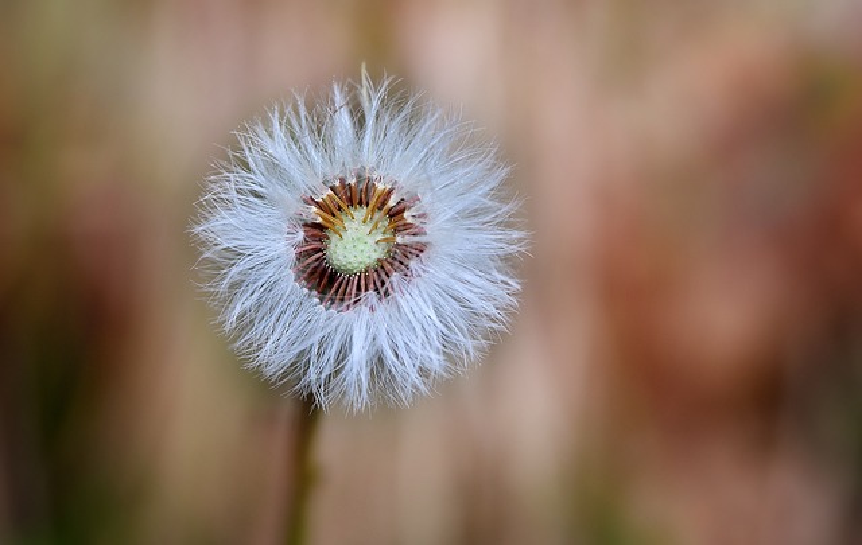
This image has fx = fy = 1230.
distance from camera to the flower center seen at <357, 240> - 13 cm
the feathery white seed width estimate - 3 cm
the green dome center seen at <356, 244> observed depth - 13 cm
